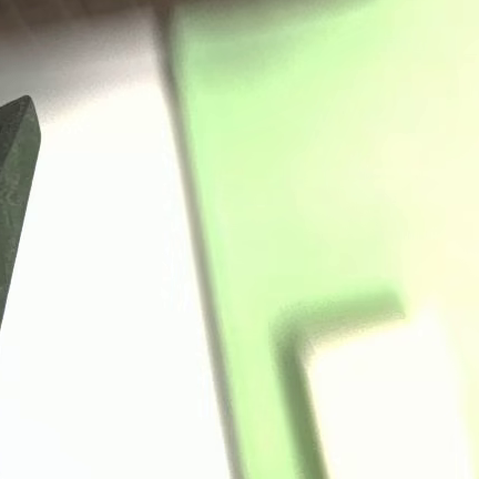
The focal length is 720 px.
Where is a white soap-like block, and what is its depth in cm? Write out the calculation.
Position in the image: (383, 367)
Endpoints: (319, 438), (465, 413)
Apparent size = sqrt((465 - 319)^2 + (438 - 413)^2) = 148 px
Actual size ≈ 6.4 cm
Distance = focal length * actual size / apparent size = 720 * 6.4 / 148 = 31.1 cm
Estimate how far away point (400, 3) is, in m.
0.34
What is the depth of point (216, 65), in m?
0.34
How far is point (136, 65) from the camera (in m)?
0.34
